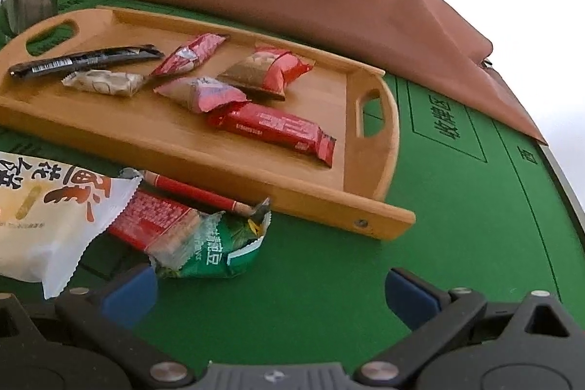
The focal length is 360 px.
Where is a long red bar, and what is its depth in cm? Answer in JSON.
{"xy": [275, 126], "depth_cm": 25.9}
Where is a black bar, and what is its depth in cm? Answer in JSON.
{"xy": [86, 61], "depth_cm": 28.7}
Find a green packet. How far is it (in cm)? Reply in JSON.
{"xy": [217, 248], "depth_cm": 17.1}
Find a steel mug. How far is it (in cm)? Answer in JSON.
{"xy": [25, 0], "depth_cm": 30.9}
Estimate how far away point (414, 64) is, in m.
0.465
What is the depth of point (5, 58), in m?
0.251
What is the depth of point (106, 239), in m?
0.184
